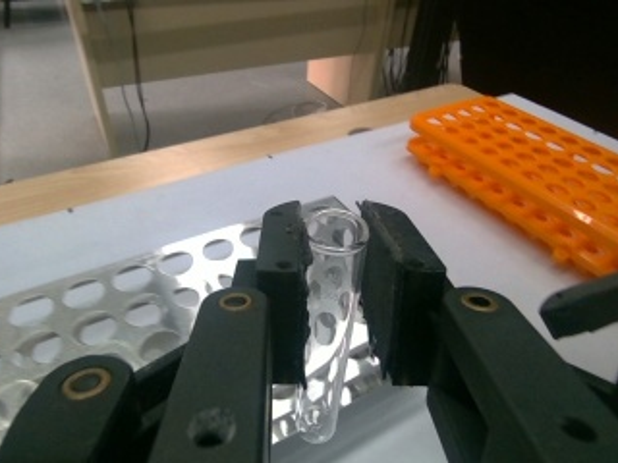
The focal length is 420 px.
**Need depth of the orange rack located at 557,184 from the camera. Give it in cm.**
35.0 centimeters

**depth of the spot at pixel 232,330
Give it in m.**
0.066 meters

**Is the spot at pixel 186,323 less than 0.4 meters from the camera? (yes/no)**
Yes

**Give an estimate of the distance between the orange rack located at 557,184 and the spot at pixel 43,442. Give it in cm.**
38.8 centimeters

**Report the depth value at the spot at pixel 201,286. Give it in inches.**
8.1 inches

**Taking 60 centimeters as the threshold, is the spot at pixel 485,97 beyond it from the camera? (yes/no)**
No

